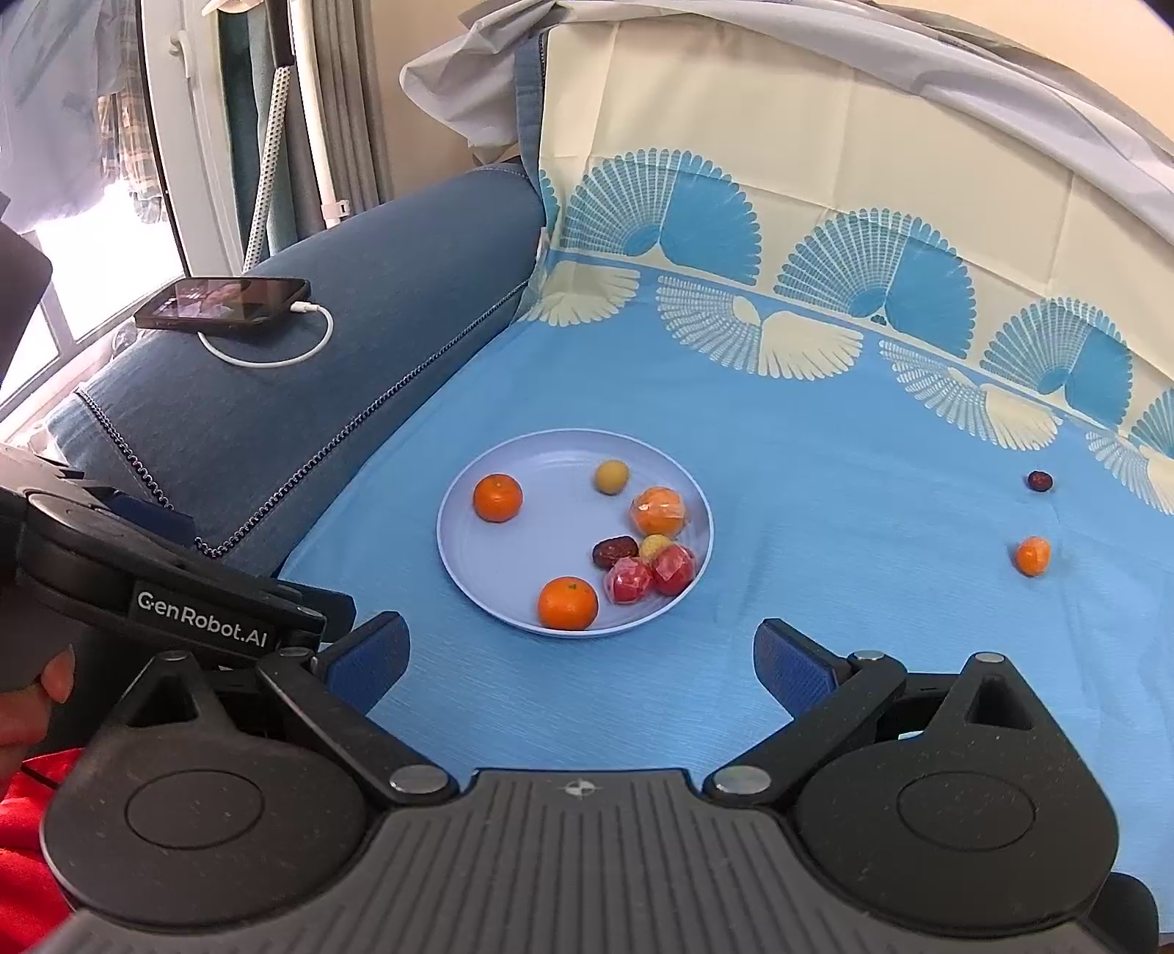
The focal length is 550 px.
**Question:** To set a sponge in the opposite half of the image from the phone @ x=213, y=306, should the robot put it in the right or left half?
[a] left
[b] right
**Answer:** [b]

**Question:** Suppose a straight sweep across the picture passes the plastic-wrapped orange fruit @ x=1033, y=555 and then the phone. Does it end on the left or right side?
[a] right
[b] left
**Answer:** [b]

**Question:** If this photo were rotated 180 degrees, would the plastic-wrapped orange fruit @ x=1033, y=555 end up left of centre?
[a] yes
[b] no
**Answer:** [a]

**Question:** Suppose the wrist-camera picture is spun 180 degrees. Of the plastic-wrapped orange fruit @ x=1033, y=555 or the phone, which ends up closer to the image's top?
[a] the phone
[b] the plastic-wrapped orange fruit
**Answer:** [b]

